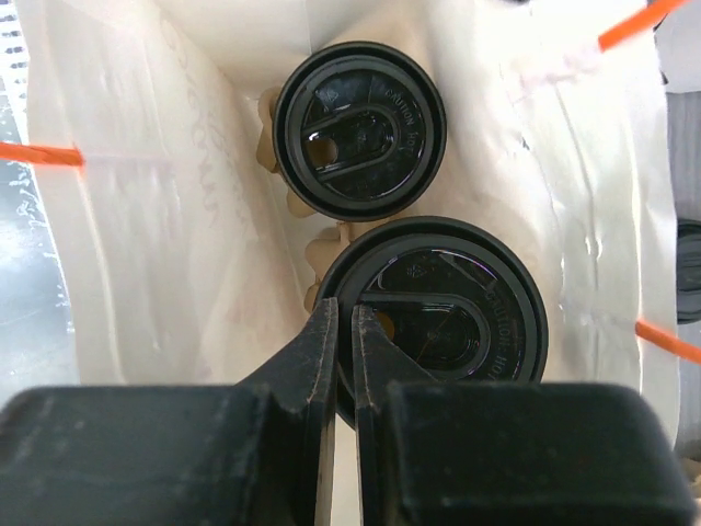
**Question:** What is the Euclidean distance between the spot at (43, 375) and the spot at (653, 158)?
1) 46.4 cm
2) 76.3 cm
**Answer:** 1) 46.4 cm

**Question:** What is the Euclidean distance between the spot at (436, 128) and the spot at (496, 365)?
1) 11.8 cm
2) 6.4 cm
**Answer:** 1) 11.8 cm

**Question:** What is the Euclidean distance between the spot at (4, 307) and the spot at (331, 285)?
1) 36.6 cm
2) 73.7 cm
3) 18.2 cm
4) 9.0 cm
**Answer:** 1) 36.6 cm

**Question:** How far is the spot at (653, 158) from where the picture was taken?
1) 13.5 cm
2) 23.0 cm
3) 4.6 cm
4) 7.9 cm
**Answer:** 1) 13.5 cm

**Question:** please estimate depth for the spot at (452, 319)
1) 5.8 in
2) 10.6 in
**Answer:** 1) 5.8 in

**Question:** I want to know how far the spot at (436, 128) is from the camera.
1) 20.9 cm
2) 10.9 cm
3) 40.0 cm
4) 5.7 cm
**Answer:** 1) 20.9 cm

